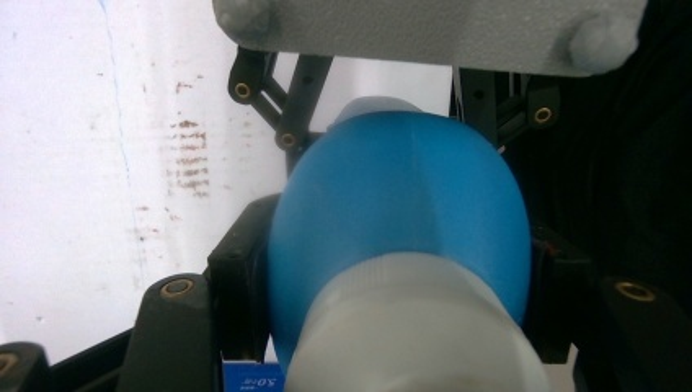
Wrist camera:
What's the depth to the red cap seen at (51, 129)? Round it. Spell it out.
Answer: not found
